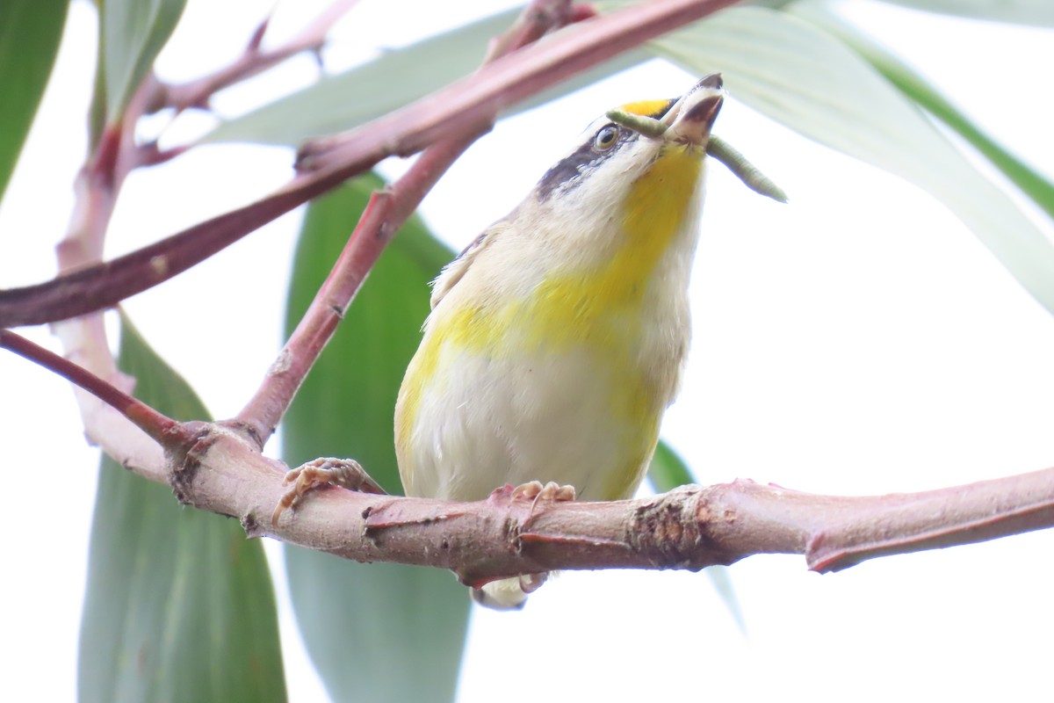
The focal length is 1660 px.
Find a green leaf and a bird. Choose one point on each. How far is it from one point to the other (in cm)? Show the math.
Green leaf: pixel (669, 481), depth ≈ 30.7 cm
Bird: pixel (563, 322), depth ≈ 27.1 cm
Offset in the image plane ≈ 3.5 cm
Depth offset = 30.7 - 27.1 = 3.6 cm
Distance = sqrt(offset in the image plane^2 + depth offset^2) = sqrt(3.5^2 + 3.6^2) = 5.0 cm
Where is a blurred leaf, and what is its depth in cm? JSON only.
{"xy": [394, 88], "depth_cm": 28.4}
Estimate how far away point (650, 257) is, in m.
0.275
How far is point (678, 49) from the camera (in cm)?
25.2
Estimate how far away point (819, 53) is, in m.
0.233
